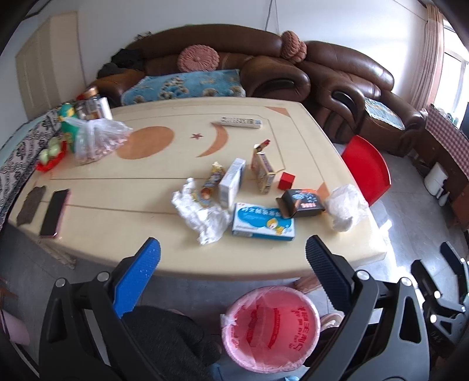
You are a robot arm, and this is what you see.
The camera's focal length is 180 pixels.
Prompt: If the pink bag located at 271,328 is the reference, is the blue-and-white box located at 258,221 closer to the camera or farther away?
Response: closer

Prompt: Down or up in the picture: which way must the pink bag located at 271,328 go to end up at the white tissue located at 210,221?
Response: up

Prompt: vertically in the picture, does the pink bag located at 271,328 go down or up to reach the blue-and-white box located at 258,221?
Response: up

